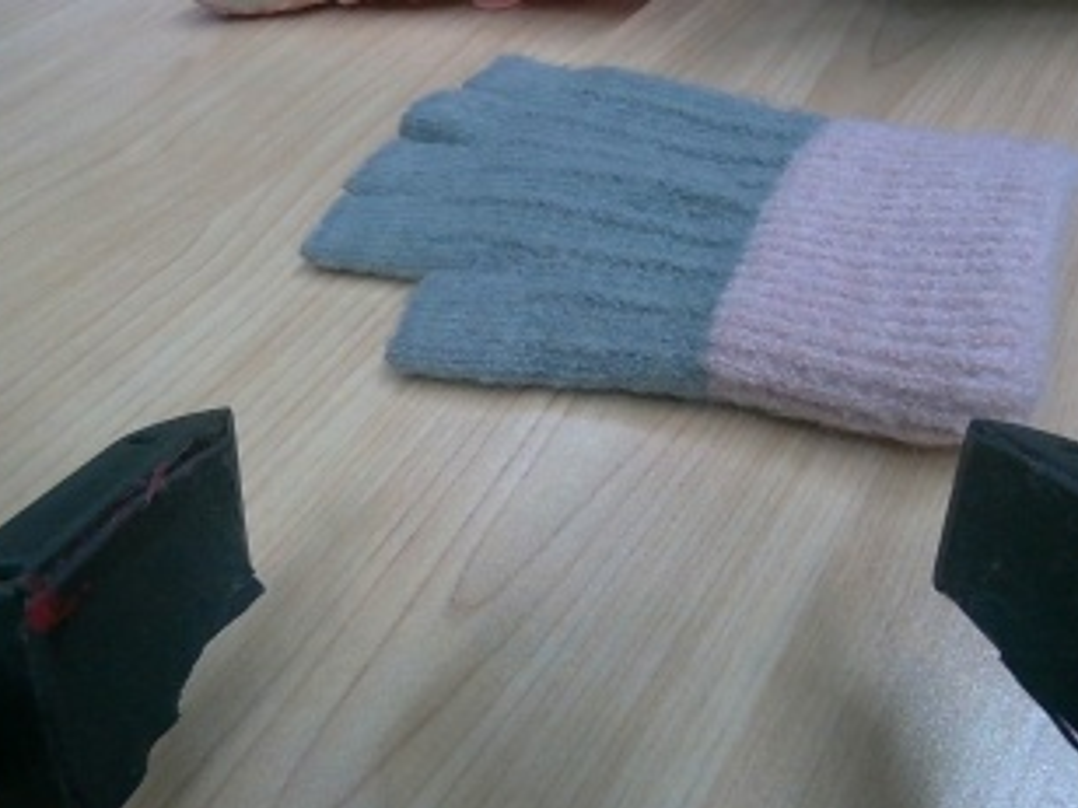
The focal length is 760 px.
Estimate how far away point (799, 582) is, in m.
0.121
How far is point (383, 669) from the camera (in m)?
0.122
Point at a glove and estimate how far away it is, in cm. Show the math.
Position in the image: (663, 236)
Opposite edges: (344, 198), (1054, 296)
Span in the image = sqrt((1054 - 344)**2 + (296 - 198)**2) = 717 px
Physical span ~ 15.7 cm
Distance from the camera = focal length * physical span / span in the image = 760 * 15.7 / 717 = 16.6 cm
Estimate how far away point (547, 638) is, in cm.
12.1
